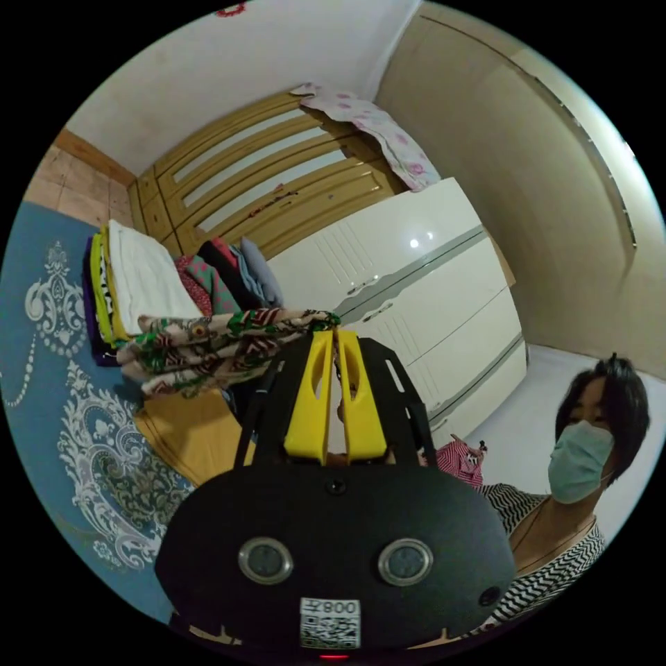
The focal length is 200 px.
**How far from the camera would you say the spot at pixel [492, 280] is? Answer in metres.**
Roughly 1.89 m

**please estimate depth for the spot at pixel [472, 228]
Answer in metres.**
Roughly 1.82 m

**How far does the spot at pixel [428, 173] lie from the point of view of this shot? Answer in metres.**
Roughly 1.67 m

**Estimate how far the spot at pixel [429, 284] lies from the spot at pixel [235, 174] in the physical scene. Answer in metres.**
Roughly 2.59 m

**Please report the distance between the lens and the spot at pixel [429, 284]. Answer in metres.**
Roughly 1.84 m

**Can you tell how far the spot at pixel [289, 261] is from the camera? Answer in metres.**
Roughly 1.73 m

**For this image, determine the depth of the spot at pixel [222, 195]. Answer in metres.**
Roughly 1.67 m

